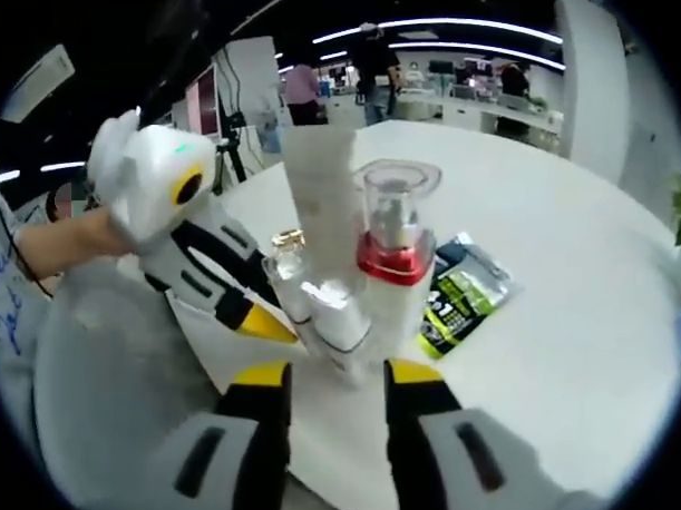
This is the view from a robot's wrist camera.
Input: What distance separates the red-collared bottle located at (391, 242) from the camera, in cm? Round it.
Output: Around 11 cm.
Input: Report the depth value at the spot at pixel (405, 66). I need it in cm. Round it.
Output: Around 374 cm.
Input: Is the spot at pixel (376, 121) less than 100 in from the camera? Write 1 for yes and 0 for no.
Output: 1
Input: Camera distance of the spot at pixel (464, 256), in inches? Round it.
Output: Around 11 in.
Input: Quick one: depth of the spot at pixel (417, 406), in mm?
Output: Around 70 mm.
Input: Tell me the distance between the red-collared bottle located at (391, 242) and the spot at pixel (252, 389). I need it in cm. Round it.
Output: Around 9 cm.
